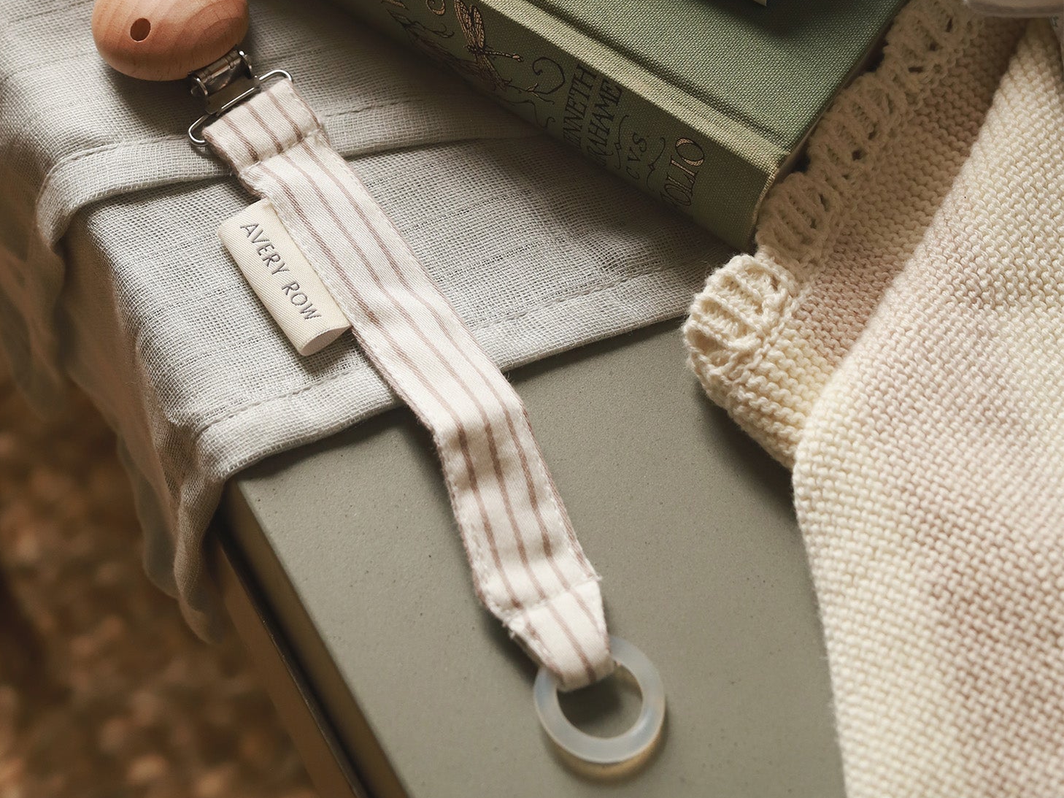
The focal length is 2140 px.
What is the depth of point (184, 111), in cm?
48.6
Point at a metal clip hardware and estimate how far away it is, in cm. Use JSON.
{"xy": [217, 82], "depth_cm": 48.6}
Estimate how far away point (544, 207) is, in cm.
47.9
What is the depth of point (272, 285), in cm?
45.8
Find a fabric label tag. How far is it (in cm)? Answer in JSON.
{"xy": [282, 278], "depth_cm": 45.8}
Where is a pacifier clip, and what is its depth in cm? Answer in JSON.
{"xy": [390, 326], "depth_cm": 45.4}
